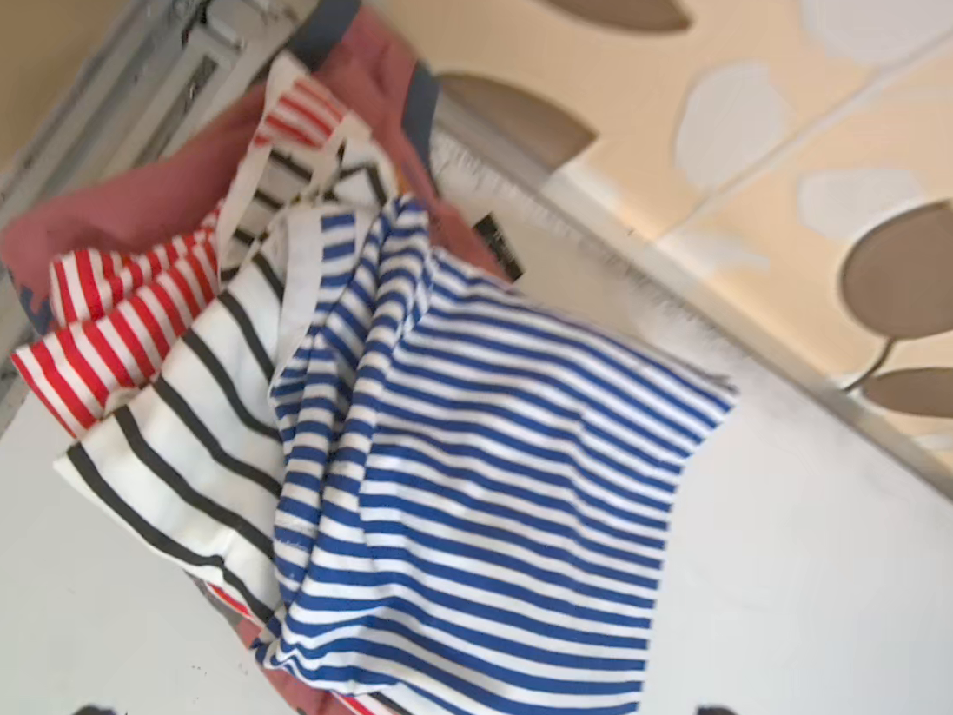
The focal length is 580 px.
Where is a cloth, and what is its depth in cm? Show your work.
Position in the image: (492, 435)
Edge pixels: (391, 704), (519, 296)
Apparent size = sqrt((519 - 391)^2 + (704 - 296)^2) = 428 px
Actual size ≈ 16.6 cm
Depth = focal length * actual size / apparent size = 580 * 16.6 / 428 = 22.5 cm
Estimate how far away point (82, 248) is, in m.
0.229
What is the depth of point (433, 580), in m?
0.229
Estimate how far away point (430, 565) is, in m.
0.229
